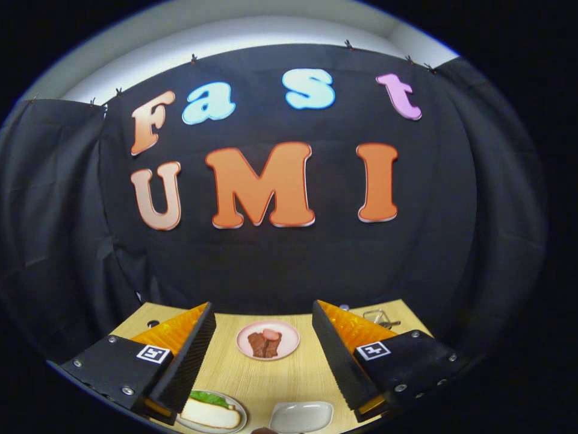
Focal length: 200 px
| range to the pink plate seen at (268, 339) | 0.49 m. |
| the spot at pixel (128, 221) distance from viewpoint | 0.76 m. |
| range to the spot at pixel (250, 205) | 0.66 m. |
